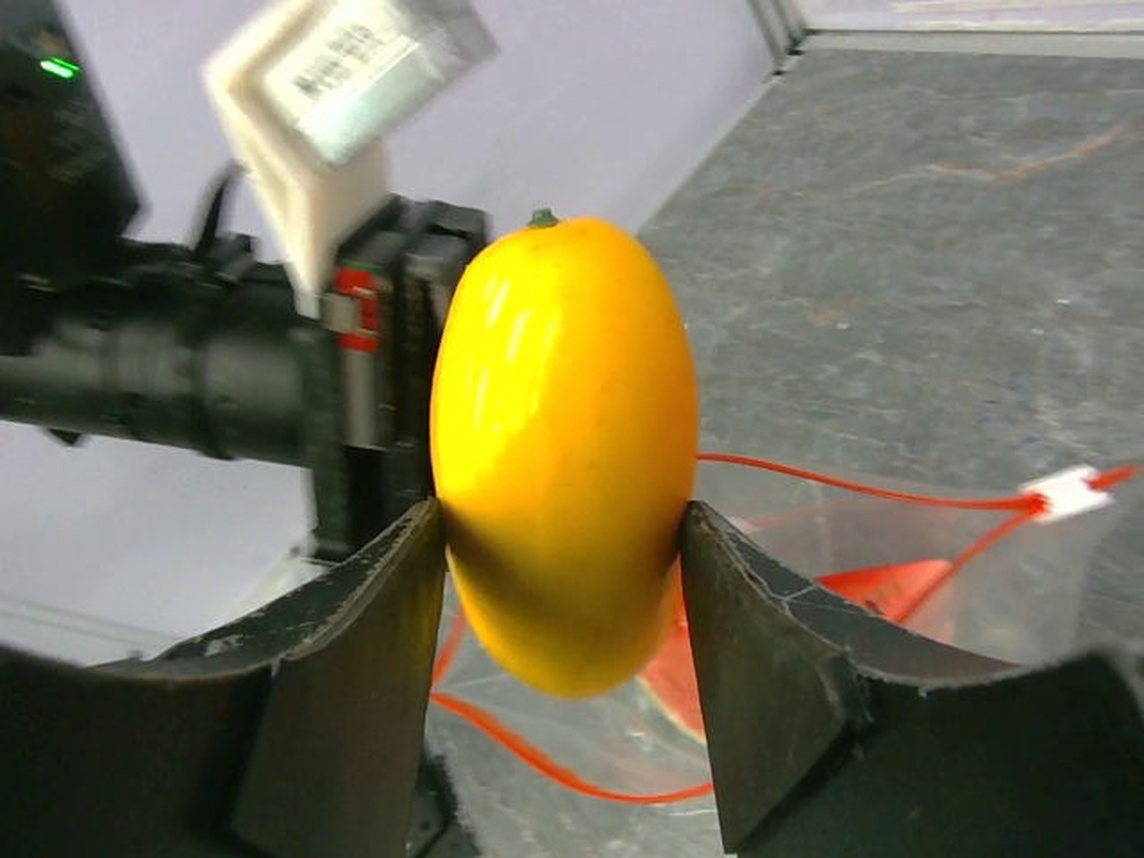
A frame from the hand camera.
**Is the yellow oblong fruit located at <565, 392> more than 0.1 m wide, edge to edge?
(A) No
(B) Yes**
A

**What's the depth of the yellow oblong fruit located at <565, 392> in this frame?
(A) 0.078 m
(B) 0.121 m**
B

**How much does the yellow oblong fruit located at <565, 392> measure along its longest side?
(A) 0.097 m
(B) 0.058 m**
A

